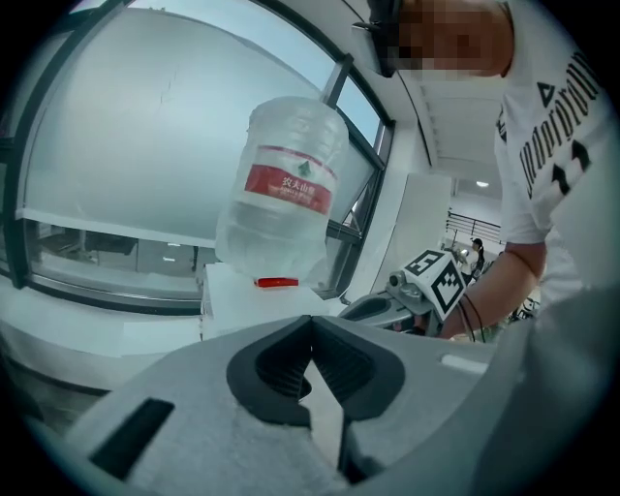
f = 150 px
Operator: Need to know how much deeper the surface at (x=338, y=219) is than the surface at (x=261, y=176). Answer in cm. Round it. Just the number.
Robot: 123
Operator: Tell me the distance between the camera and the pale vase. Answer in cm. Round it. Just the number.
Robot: no pale vase in view
